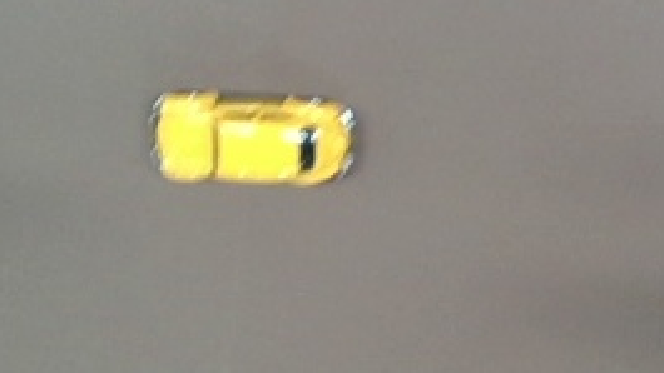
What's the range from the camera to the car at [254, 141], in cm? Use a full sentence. The z-distance from the camera to the car at [254, 141] is 51.7 cm.
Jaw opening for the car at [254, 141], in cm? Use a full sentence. A gripper closing on the car at [254, 141] needs an opening of about 4.8 cm.
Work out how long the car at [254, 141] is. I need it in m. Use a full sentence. At its longest, the car at [254, 141] measures roughly 0.109 m.
